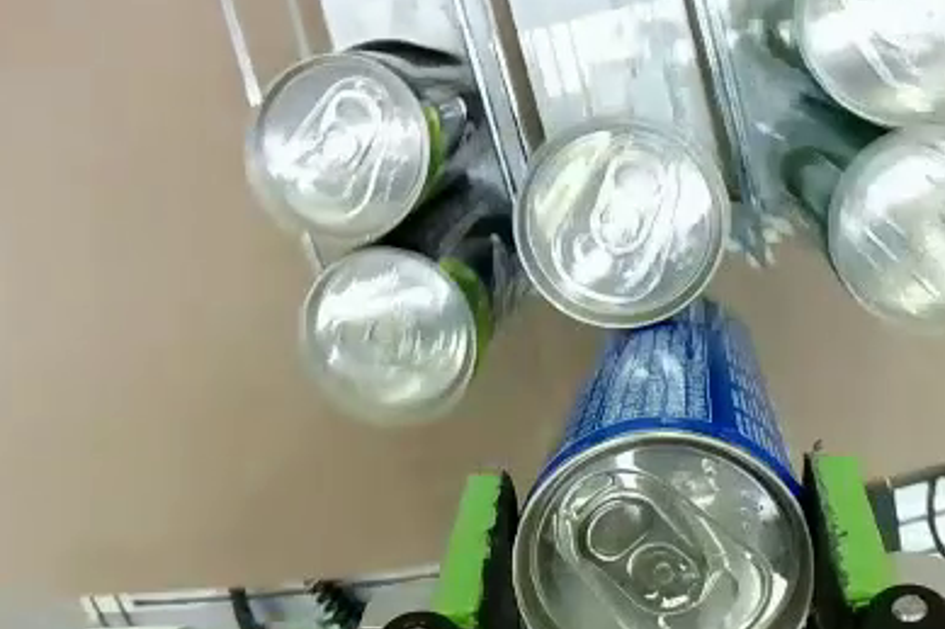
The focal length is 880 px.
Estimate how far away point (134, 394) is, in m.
0.397
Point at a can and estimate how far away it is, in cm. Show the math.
Pixel: (661, 542)
Endpoints: (514, 559), (791, 468)
Size in pixels = sqrt((791 - 514)^2 + (559 - 468)^2) = 292 px
Physical size: about 4.5 cm
Distance from the camera = focal length * physical size / size in pixels = 880 * 4.5 / 292 = 13.6 cm
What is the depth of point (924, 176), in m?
0.203
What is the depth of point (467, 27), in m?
0.332
